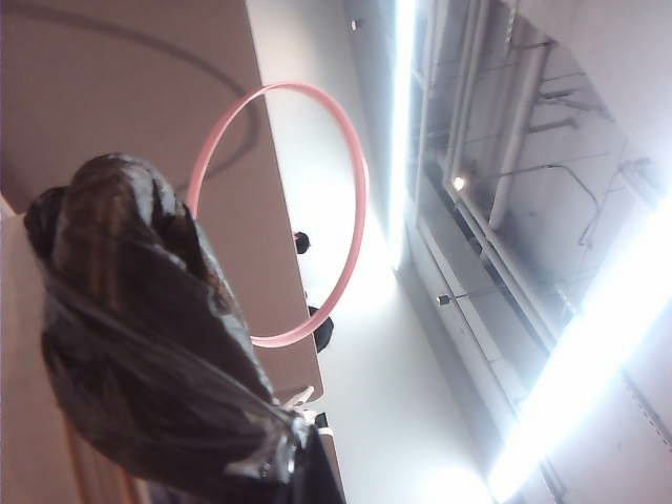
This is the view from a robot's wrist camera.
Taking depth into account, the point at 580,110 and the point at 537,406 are 2.26 metres apart.
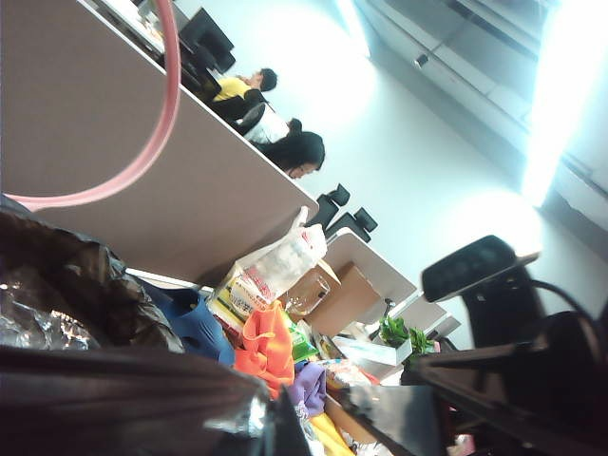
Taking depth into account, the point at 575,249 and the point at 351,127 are 2.82 metres apart.
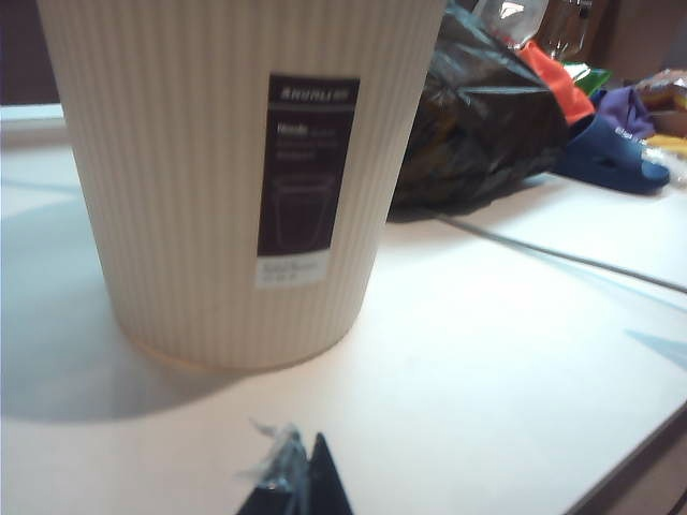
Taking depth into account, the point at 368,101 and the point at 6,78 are 0.57 metres apart.
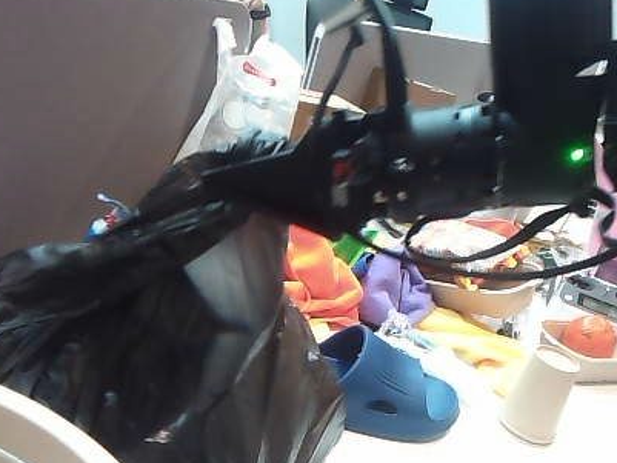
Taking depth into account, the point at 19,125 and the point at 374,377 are 0.43 metres apart.
